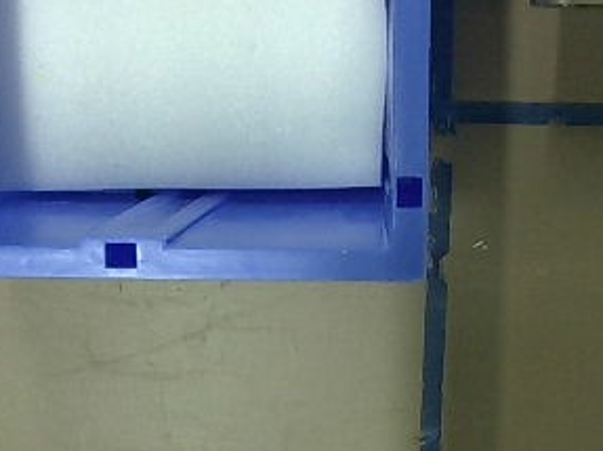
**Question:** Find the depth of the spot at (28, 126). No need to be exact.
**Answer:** Approx. 43 cm

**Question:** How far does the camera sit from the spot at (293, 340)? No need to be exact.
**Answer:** Approx. 47 cm

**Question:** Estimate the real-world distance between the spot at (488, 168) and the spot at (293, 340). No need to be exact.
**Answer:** Approx. 12 cm

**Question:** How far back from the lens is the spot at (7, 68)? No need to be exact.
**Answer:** Approx. 43 cm

